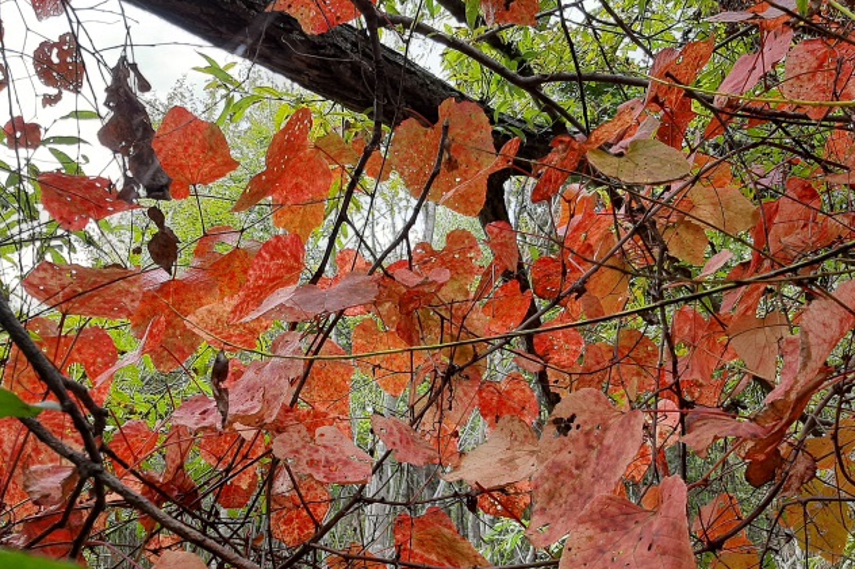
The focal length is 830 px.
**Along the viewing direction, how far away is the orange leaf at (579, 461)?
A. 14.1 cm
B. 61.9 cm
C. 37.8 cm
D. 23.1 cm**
C

